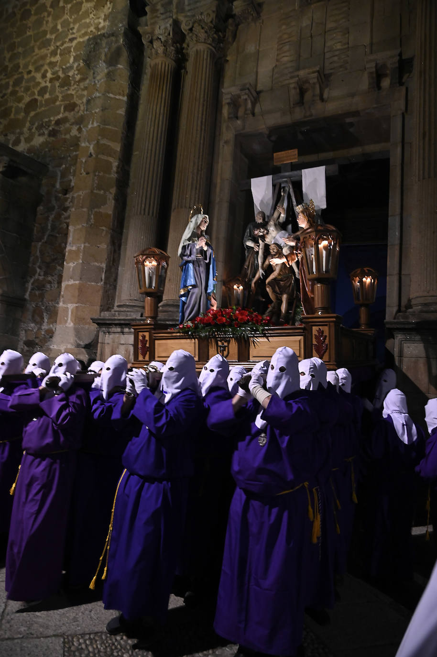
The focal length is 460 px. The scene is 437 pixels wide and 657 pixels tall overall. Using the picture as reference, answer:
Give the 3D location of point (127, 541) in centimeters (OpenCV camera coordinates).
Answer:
(-56, 130, 279)

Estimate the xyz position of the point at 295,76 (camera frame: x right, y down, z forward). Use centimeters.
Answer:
(151, -494, 895)

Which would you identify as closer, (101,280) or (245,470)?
(245,470)

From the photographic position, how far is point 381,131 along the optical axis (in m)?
8.88

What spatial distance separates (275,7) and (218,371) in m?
9.71

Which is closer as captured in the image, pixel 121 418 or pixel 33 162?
pixel 121 418

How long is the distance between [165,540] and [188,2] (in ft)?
36.4

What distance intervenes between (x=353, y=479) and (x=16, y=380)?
117 inches

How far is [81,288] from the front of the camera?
9.60 metres

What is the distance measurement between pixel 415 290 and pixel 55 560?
6.12 meters

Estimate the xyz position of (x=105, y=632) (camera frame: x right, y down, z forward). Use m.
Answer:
(-0.70, 1.90, 2.84)

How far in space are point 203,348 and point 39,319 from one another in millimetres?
5867

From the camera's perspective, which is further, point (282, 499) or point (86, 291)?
point (86, 291)

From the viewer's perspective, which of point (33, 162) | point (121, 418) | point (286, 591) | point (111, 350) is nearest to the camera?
point (286, 591)

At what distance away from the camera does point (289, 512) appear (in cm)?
263

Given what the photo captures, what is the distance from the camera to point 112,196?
9.98m

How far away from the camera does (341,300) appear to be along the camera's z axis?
1153 cm

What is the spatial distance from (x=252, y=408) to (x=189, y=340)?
382 cm

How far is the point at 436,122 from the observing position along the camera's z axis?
728 centimetres

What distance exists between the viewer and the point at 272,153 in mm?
10156

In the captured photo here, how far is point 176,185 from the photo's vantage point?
373 inches

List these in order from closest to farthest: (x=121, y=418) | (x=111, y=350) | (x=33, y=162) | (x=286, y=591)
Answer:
(x=286, y=591) → (x=121, y=418) → (x=111, y=350) → (x=33, y=162)

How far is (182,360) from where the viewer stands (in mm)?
2943
